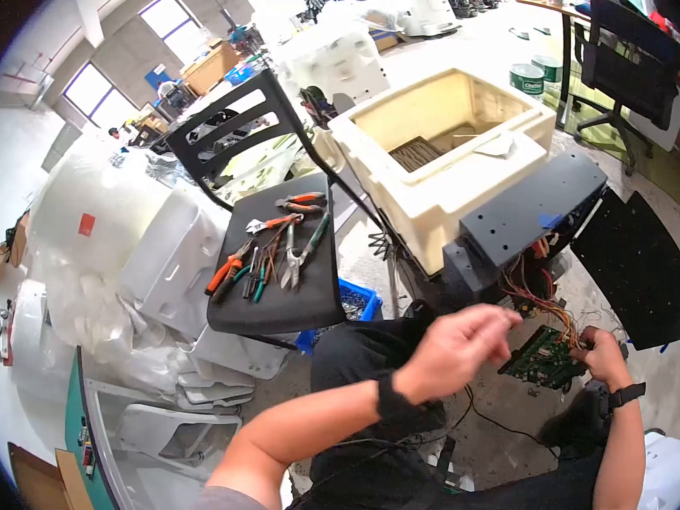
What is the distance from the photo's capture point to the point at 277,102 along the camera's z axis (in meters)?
0.487

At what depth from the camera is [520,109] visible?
0.411 meters

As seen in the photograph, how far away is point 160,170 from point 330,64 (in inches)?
35.45

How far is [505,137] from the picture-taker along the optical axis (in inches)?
12.90

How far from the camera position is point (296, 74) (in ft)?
3.458

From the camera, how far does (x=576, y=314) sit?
602mm

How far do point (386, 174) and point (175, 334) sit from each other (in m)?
0.893

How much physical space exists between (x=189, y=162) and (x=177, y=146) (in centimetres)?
6.6

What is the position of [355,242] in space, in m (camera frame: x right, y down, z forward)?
(0.065, -0.054, 1.100)

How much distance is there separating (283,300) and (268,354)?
465 mm

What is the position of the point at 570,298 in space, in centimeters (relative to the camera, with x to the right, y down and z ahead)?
(80.2, 14.1, 64.3)

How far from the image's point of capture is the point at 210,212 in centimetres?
73.4

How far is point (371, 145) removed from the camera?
0.438m

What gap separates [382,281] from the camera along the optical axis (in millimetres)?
989

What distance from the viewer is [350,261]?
1.079m

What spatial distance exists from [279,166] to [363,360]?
0.793 metres

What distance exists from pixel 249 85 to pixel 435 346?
599mm

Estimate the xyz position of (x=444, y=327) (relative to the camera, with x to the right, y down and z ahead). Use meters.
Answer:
(0.099, 0.068, 0.227)
